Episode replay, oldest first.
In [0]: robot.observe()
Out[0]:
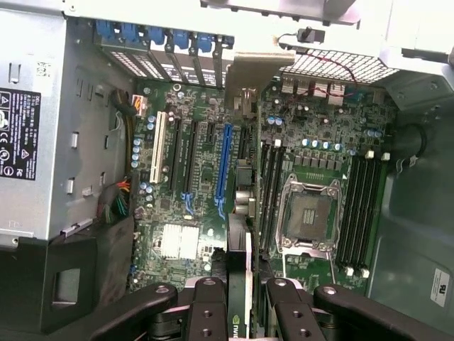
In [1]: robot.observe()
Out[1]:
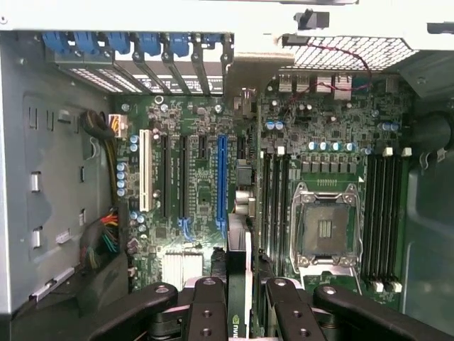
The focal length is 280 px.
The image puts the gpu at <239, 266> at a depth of 12.6cm.
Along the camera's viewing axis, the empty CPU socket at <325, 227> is 31.0cm out.
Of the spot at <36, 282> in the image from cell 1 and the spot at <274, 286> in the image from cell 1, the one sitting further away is the spot at <36, 282> in the image from cell 1.
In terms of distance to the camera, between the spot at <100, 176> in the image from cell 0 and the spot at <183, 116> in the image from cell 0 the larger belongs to the spot at <183, 116> in the image from cell 0.
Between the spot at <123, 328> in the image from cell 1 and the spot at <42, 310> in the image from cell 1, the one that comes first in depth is the spot at <123, 328> in the image from cell 1.
